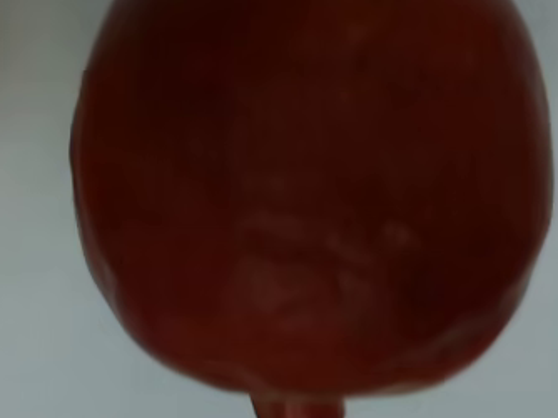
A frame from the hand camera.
What's the camera's distance to point (37, 134)? Answer in cm.
21.0 cm
Please tell me the depth of point (136, 383) as seen from the camera. Answer in cm.
24.2 cm
Can you tell how far point (537, 301) is from the camera? Answer in cm.
23.5 cm
Give an estimate of the distance between point (136, 383) and point (555, 285). Answer in cm.
9.9 cm
Is point (74, 296) less than 10 cm away from where the picture was taken?
No
Depth reading at point (4, 249)? Answer in cm.
22.3 cm
I want to know how far point (555, 285) is from the camera. Answer in cm.
23.3 cm
Along the viewing direction, how far away is point (238, 413)? Answer in cm.
24.8 cm
